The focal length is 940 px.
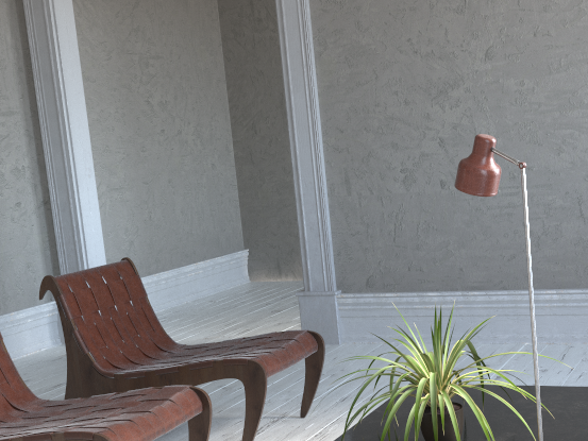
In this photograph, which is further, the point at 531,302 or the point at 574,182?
the point at 574,182

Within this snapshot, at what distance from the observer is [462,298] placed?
5.00 m

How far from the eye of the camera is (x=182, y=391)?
3.13m

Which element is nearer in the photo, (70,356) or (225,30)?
(70,356)

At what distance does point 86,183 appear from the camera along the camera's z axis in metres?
6.23

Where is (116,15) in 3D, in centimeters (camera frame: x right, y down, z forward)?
(-126, -147, 706)

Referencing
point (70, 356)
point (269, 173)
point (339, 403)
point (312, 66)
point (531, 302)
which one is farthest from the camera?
point (269, 173)

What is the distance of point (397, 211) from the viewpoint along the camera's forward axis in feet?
16.9

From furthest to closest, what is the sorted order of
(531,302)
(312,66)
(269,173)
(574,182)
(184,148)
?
(269,173)
(184,148)
(312,66)
(574,182)
(531,302)

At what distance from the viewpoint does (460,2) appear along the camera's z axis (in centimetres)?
487

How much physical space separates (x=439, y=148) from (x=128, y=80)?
2967 mm

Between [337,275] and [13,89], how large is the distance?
2390 mm

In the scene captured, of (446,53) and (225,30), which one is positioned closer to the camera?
(446,53)

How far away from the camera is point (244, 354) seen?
3706 mm

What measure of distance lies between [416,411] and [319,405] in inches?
76.5

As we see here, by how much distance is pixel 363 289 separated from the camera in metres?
5.32

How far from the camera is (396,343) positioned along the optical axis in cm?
522

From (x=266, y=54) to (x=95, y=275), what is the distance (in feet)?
14.3

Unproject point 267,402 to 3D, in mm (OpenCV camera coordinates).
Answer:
(-121, 829, 4294)

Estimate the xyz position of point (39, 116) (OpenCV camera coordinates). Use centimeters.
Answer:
(-158, -65, 620)

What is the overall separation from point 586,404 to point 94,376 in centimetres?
200

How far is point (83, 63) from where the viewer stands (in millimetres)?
6721

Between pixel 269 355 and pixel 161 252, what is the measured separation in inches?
152
